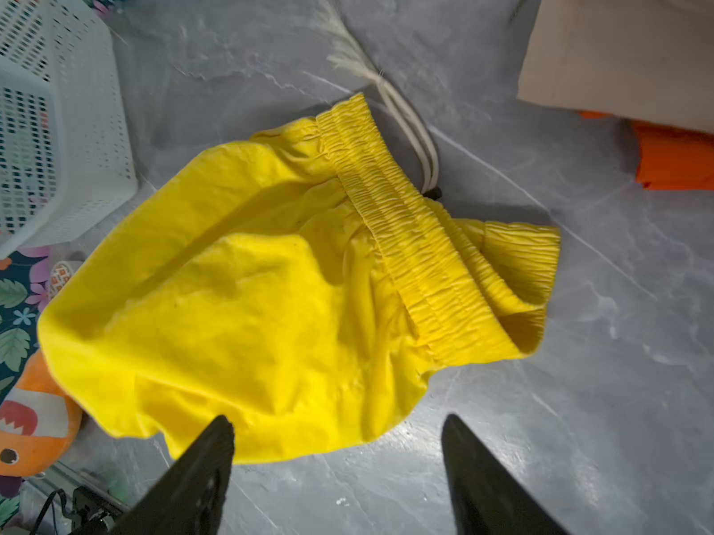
The ribbed waistband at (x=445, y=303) lies roughly 12 cm from the fingertips.
